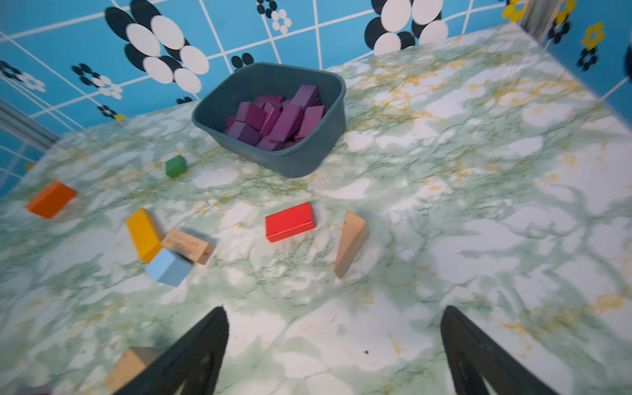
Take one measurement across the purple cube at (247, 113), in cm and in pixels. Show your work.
Real size ≈ 3.9 cm
Endpoints: (238, 109), (263, 121)
Size in the image = sqrt((263 - 238)^2 + (121 - 109)^2) = 28 px
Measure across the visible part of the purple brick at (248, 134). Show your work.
Real size ≈ 4.6 cm
Endpoints: (231, 127), (259, 139)
Size in the image = sqrt((259 - 231)^2 + (139 - 127)^2) = 30 px
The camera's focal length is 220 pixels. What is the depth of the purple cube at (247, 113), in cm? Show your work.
Distance = focal length * real size / size in the image = 220 * 3.9 / 28 = 30.6 cm
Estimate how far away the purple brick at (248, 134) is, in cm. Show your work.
Distance = focal length * real size / size in the image = 220 * 4.6 / 30 = 33.7 cm
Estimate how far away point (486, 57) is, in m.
0.389
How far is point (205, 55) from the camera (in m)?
0.465
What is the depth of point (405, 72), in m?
0.410
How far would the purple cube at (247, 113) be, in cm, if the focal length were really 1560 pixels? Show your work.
Distance = focal length * real size / size in the image = 1560 * 3.9 / 28 = 217.3 cm
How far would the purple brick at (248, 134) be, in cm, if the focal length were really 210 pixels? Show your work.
Distance = focal length * real size / size in the image = 210 * 4.6 / 30 = 32.2 cm
